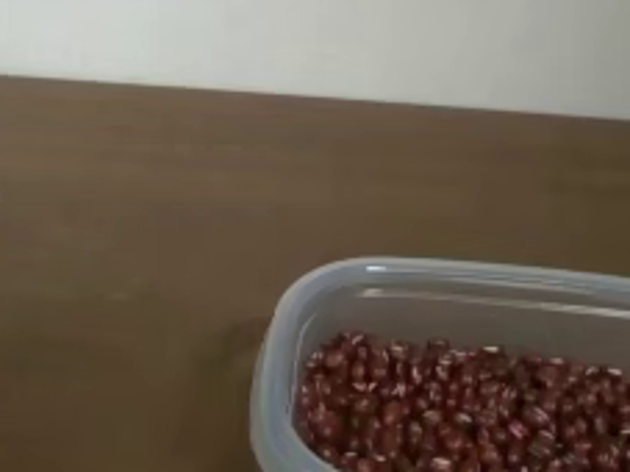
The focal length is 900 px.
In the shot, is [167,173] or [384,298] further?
[167,173]

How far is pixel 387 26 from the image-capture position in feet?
1.960

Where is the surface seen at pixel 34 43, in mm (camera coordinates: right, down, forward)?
(-197, -135, 617)

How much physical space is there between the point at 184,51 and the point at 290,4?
0.266 feet

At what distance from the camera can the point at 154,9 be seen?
60.0cm

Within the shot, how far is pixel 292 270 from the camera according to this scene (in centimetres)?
44.6

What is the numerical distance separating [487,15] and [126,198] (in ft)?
0.875

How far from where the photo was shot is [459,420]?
0.290 metres

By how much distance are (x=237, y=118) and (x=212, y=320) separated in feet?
0.717

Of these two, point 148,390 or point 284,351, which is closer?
point 284,351

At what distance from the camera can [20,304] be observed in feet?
1.335

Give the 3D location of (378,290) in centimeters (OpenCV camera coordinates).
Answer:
(2.2, 1.8, 31.4)

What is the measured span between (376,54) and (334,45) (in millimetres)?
29

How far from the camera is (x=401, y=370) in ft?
1.002

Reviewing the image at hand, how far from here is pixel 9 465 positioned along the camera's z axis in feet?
1.069

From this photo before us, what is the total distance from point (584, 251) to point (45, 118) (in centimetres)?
34.0

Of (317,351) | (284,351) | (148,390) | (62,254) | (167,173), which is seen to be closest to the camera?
(284,351)

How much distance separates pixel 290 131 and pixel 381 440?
32.5 centimetres

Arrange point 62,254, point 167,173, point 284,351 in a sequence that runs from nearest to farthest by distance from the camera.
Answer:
1. point 284,351
2. point 62,254
3. point 167,173

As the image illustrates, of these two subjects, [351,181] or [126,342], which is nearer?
[126,342]

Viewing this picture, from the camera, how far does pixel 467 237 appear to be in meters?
0.482

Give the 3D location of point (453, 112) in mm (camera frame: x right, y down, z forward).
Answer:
(94, -85, 621)

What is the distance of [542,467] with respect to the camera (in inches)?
10.78
